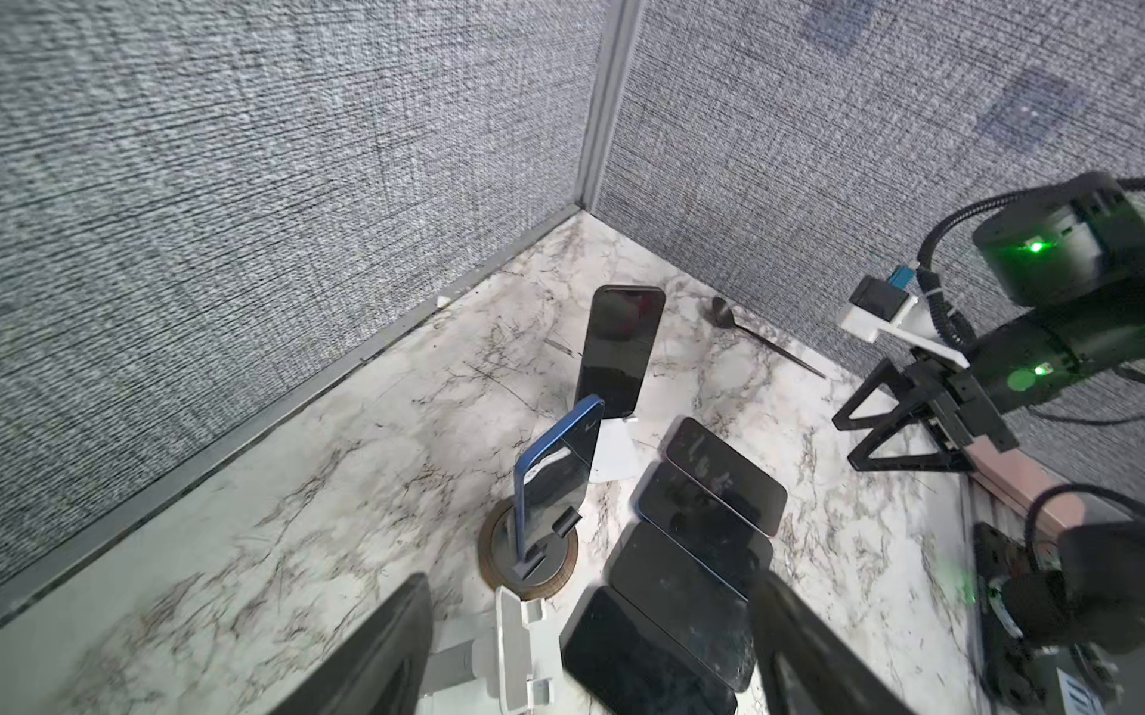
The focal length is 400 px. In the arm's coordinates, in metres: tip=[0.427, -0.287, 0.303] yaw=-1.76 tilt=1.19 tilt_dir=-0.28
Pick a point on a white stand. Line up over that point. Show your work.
White stand: at (495, 668)
Where the gripper would land: (514, 683)
Gap right in the image ≈ -0.012 m
Gap up in the image ≈ 0.007 m
Image right, in the arm's axes = (cos(yaw), sin(yaw)) = (cos(-1.76), sin(-1.76)) = (-0.188, -0.982)
Image up, in the arm's axes = (-sin(yaw), cos(yaw)) = (0.982, -0.188)
Move = gap right × image right + gap up × image up = -0.012 × (-0.188, -0.982) + 0.007 × (0.982, -0.188) = (0.009, 0.010) m
Target = tip + move = (0.427, -0.287) + (0.009, 0.010) = (0.436, -0.277) m
Distance to move = √(0.009² + 0.010²) = 0.013 m
Lined up to begin with (within 0.02 m)? 0.013 < 0.02, so yes
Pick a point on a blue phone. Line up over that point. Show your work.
Blue phone: at (554, 465)
Where the gripper would land: (514, 683)
Gap right in the image ≈ 0.008 m
Gap up in the image ≈ 0.095 m
Image right, in the arm's axes = (cos(yaw), sin(yaw)) = (cos(-1.76), sin(-1.76)) = (-0.188, -0.982)
Image up, in the arm's axes = (-sin(yaw), cos(yaw)) = (0.982, -0.188)
Move = gap right × image right + gap up × image up = 0.008 × (-0.188, -0.982) + 0.095 × (0.982, -0.188) = (0.092, -0.026) m
Target = tip + move = (0.427, -0.287) + (0.092, -0.026) = (0.519, -0.313) m
Distance to move = √(0.092² + (-0.026)²) = 0.096 m
Lined up to begin with (within 0.02 m)? 0.096 ≥ 0.02, so no
